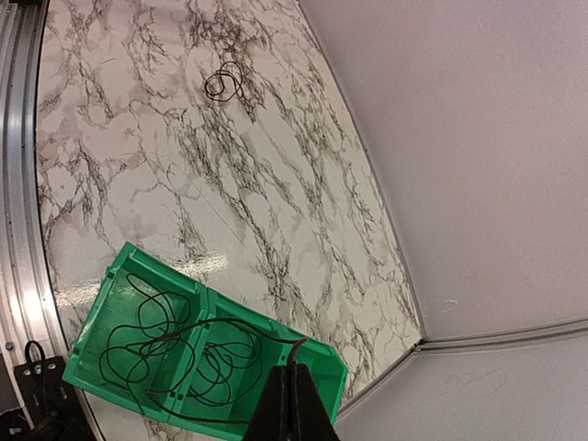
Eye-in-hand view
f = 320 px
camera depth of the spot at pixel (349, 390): 52.5cm
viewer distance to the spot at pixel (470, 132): 58.7cm
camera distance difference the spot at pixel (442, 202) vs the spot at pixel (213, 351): 26.3cm
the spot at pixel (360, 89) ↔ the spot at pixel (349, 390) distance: 71.8cm
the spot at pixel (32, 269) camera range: 30.0cm
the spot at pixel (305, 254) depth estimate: 56.0cm
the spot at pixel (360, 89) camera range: 78.4cm
